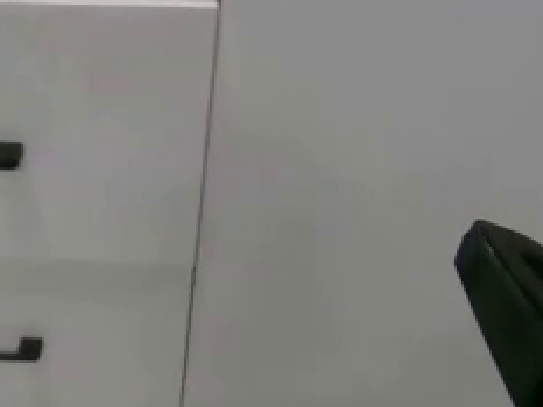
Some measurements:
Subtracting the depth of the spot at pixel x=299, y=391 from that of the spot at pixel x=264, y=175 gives -14.4 cm.
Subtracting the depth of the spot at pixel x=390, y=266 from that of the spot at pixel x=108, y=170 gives -9.6 cm.
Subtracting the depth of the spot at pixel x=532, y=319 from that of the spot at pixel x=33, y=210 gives 46.6 cm.
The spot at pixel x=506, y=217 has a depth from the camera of 65.1 cm.
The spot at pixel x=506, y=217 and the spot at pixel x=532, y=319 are 55.5 cm apart.
